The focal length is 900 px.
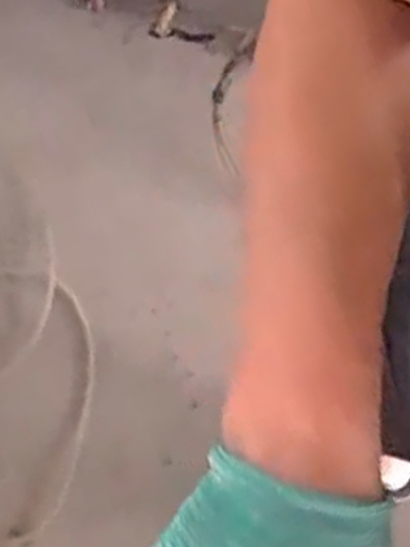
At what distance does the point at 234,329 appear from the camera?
1560 mm

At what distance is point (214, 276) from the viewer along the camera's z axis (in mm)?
1546

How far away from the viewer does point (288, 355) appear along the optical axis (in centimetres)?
35.2

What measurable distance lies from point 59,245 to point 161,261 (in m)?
0.181

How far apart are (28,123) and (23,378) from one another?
462 millimetres

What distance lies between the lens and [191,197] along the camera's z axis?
5.457ft

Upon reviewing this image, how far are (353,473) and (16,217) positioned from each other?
4.368 ft

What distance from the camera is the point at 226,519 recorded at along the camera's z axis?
35.3 centimetres

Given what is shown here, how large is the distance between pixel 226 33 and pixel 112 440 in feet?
2.346

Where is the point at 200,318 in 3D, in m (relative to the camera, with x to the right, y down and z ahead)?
(-0.007, 0.072, 1.533)

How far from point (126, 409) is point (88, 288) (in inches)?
8.71

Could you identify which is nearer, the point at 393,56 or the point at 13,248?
the point at 393,56

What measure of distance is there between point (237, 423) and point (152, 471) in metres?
1.174

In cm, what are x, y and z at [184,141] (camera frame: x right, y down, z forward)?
(-3.8, -24.5, 167.8)

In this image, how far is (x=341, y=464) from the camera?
342mm

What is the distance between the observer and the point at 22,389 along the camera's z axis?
1.502m

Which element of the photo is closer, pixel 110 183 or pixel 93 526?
pixel 93 526

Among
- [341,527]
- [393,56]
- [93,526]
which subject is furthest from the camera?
[93,526]

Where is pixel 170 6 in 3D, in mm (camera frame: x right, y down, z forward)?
(-61, -464, 1540)

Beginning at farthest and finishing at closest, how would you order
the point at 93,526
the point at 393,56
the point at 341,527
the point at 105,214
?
the point at 105,214 → the point at 93,526 → the point at 393,56 → the point at 341,527

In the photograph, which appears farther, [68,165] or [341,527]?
[68,165]

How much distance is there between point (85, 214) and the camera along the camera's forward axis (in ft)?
5.321

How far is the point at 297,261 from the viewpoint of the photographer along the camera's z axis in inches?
14.26
